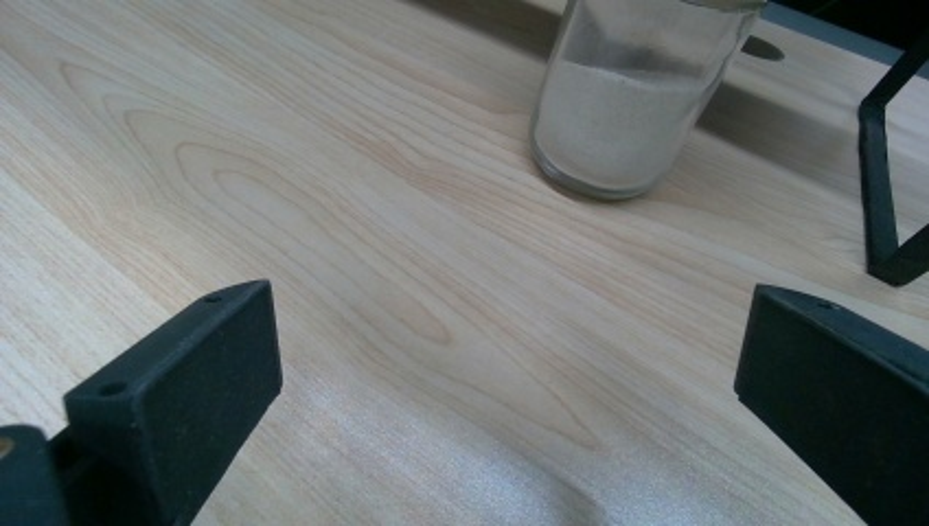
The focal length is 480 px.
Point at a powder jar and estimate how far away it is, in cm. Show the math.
Pixel: (632, 97)
Edges: (551, 59), (704, 107)
Apparent size = √((704 − 551)² + (107 − 59)²) = 160 px
Real size ≈ 4.3 cm
Depth = focal length × real size / apparent size = 480 × 4.3 / 160 = 12.9 cm
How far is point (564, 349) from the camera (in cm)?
10.8
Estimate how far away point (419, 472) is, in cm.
8.4
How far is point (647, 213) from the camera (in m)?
0.148
